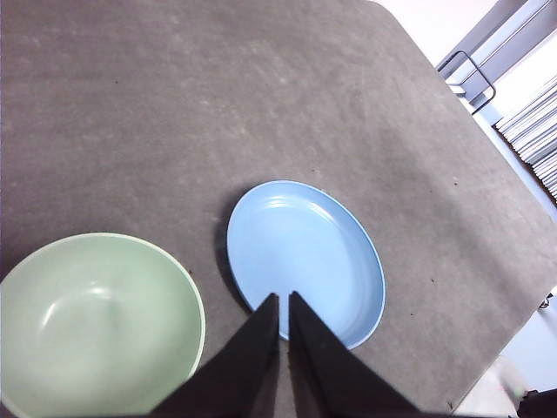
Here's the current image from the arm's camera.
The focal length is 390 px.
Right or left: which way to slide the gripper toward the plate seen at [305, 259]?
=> right
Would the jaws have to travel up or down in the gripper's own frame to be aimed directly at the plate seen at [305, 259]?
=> down
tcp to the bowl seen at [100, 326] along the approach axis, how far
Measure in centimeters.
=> about 15.6 centimeters
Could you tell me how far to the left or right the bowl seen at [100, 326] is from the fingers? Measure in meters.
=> 0.147 meters left
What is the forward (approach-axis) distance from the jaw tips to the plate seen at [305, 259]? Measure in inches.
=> about 11.6 inches
